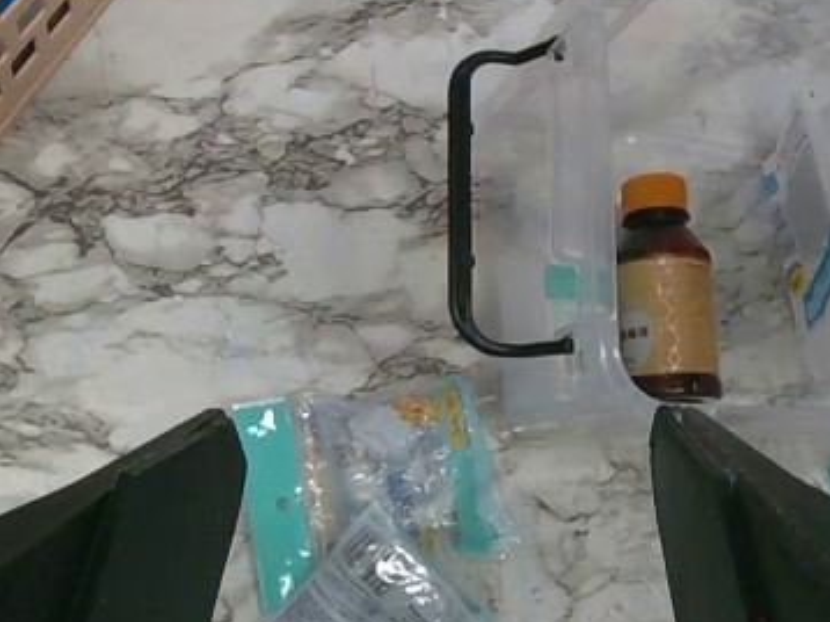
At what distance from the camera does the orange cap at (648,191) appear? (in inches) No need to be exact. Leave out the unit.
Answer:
15
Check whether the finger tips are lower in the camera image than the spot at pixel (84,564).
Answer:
no
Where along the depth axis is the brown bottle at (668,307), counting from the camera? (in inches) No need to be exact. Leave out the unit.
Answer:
15
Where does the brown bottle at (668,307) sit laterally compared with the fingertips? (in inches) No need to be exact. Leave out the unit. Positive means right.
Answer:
3
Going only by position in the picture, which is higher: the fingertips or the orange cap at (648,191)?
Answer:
the orange cap at (648,191)
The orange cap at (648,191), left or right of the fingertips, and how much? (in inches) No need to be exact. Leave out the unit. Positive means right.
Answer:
3
